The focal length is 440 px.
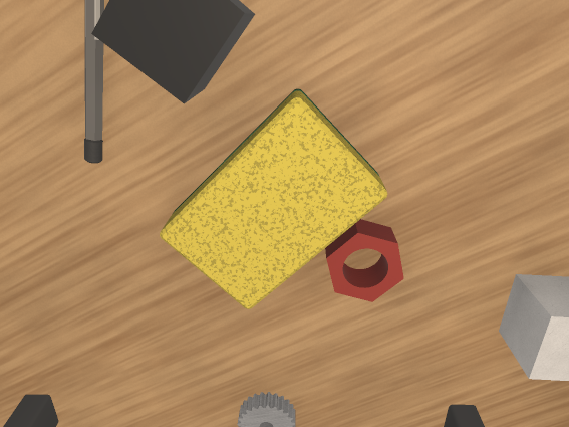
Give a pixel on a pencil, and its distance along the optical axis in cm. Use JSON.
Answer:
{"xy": [93, 60], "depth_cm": 21.4}

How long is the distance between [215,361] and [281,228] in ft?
0.413

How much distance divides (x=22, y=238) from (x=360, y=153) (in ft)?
0.664

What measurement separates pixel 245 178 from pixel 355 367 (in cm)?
15.8

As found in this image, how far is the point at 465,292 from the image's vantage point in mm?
267

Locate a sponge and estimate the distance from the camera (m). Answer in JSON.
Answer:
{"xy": [274, 202], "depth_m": 0.215}

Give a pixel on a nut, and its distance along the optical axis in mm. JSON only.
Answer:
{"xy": [369, 276], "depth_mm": 253}

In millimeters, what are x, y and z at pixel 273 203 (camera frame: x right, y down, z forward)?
(-5, -5, 215)

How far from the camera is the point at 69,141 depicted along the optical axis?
0.782 feet

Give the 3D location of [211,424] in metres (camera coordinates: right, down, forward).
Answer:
(-0.053, 0.154, 0.318)

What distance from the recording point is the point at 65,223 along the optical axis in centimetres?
25.8

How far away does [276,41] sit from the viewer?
0.216 m

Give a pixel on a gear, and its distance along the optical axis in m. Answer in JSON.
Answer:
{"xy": [267, 419], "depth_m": 0.297}

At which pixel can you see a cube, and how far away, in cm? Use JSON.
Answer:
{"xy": [173, 24], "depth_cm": 17.4}

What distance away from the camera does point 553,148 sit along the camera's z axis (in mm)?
231

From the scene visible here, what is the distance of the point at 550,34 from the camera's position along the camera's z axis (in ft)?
0.690

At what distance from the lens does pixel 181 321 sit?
28.2cm

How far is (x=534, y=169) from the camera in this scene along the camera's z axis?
0.235m
